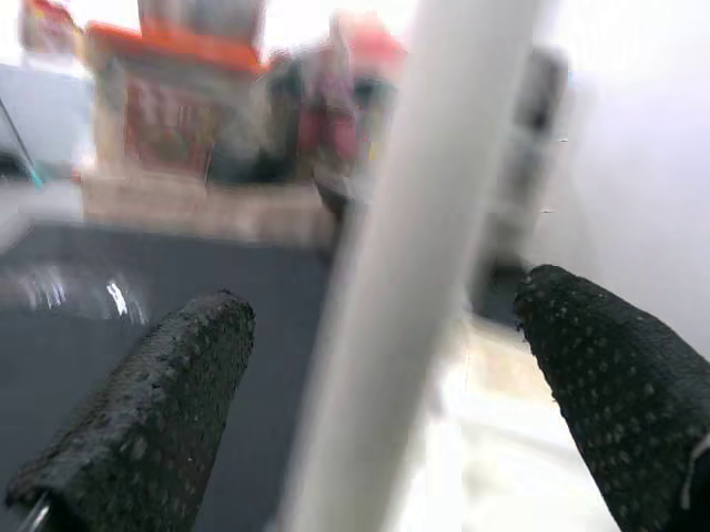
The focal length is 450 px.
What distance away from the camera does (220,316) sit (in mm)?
85

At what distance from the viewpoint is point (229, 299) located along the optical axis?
93mm

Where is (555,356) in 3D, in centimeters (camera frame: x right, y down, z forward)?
(3.7, 1.7, 8.5)

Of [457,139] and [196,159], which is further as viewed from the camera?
[196,159]

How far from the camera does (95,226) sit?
26.05 inches

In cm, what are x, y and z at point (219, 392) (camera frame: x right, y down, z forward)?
(-2.5, 2.3, 8.0)

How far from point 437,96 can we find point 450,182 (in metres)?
0.018

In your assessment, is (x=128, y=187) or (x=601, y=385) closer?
(x=601, y=385)

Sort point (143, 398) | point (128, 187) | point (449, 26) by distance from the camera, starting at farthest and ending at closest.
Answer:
point (128, 187) → point (449, 26) → point (143, 398)

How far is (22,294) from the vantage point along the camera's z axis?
43.0cm

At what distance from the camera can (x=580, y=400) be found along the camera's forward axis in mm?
77

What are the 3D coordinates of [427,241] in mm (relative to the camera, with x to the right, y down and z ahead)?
(15, -5, 97)

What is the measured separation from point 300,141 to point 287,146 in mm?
30

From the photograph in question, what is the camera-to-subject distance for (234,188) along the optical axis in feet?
2.986

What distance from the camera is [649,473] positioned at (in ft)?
0.206

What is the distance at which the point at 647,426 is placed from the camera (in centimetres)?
6.3

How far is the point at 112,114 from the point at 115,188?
0.149 meters

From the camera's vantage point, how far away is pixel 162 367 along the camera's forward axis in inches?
2.62

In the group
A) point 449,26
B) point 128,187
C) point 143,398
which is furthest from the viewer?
point 128,187

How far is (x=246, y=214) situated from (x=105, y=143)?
0.981 ft

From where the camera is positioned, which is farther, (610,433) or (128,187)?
(128,187)
